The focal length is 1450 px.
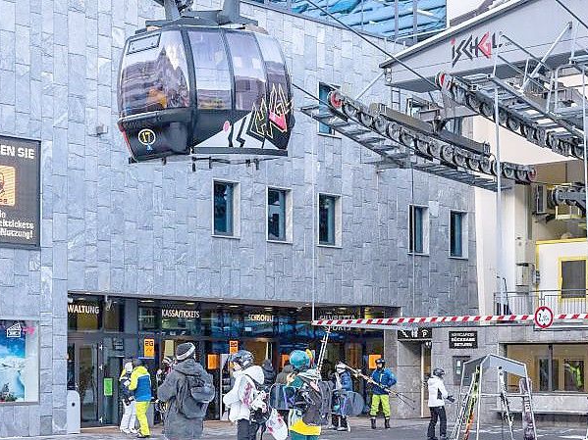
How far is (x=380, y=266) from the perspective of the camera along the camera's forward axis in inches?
1458

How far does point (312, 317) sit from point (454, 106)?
21.3 feet

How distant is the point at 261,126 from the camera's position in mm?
23432

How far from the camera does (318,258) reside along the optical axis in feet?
115

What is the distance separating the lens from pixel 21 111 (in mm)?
28523

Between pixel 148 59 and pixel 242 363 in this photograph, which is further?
pixel 148 59

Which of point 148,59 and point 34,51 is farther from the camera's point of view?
point 34,51

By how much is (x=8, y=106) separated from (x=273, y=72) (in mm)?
7176

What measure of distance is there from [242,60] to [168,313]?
38.1ft

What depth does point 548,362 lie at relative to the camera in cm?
3244

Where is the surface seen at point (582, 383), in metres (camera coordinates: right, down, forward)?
(6.28, 3.57, 31.69)

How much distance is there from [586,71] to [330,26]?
10790 mm

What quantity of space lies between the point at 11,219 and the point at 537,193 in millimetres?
16103

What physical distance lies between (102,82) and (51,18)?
183cm

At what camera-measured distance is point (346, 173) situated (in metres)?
36.0

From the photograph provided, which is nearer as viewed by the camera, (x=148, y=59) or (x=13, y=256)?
(x=148, y=59)

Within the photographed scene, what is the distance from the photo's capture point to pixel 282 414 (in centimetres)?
1889

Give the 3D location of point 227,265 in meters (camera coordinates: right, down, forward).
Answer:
(-1.51, 1.02, 32.66)

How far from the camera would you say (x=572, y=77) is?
36479 millimetres

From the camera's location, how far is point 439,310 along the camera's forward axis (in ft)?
127

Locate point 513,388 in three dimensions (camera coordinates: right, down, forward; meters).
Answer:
(4.96, 3.81, 32.83)

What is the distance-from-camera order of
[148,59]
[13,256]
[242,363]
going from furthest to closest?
[13,256], [148,59], [242,363]

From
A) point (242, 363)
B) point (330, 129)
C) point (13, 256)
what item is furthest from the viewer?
point (330, 129)
